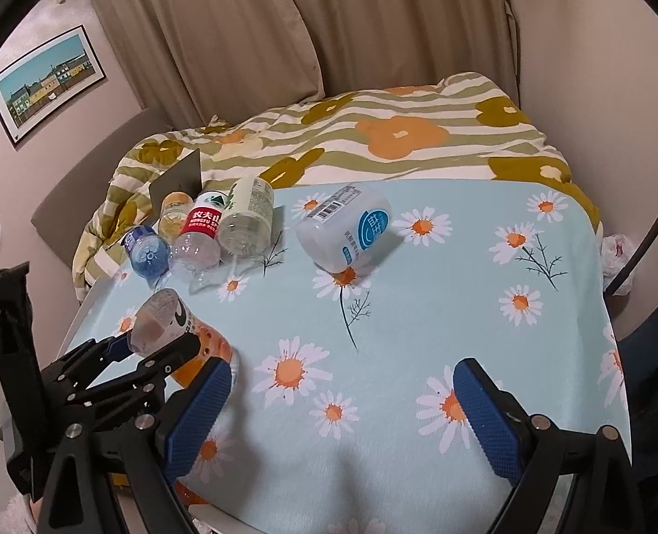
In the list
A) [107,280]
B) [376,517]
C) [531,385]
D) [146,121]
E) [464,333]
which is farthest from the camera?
[146,121]

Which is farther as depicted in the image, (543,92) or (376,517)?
(543,92)

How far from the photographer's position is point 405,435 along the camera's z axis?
0.165 metres

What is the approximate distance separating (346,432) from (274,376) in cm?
7.8

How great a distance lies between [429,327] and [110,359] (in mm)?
257

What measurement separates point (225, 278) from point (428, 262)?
22.6cm

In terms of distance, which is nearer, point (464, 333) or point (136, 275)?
point (464, 333)

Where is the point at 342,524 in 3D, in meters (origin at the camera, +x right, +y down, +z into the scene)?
(0.007, 0.170, 0.131)

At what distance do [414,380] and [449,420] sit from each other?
4.0cm

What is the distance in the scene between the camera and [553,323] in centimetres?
17.5

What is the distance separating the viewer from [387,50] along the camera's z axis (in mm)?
1105

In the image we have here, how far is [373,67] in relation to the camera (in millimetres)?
1194

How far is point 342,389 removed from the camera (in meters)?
0.201

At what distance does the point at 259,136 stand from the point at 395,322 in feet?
3.799

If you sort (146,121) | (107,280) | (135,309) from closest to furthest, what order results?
(135,309) → (107,280) → (146,121)

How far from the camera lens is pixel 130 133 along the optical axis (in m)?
1.309

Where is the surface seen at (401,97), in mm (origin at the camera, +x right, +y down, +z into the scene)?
(300, -729, 1038)

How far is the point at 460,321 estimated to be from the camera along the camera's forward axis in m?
0.208

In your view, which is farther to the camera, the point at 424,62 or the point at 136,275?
the point at 424,62

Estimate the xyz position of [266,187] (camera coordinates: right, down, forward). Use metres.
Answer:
(-0.080, -0.102, 0.349)

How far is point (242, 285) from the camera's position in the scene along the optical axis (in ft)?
1.009

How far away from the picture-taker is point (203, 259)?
1.023ft

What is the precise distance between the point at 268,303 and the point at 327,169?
1.765 ft
